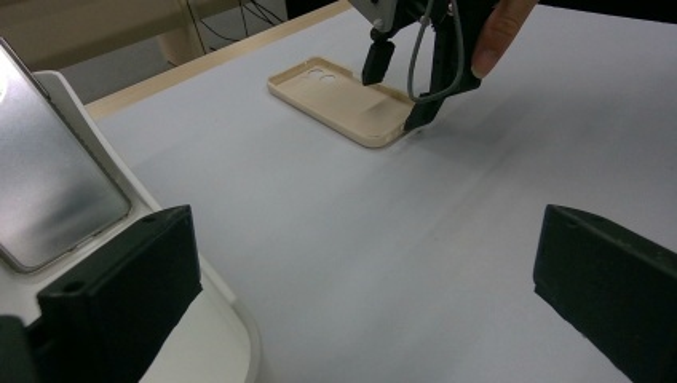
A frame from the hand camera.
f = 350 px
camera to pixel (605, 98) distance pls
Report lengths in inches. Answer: Depth: 13 inches.
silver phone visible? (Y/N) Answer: Y.
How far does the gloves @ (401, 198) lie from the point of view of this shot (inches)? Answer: The camera can't see the gloves from here.
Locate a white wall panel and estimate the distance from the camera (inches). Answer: I'd need a view that shows the white wall panel, and this one doesn't.
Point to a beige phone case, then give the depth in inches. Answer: (336, 96), 14 inches
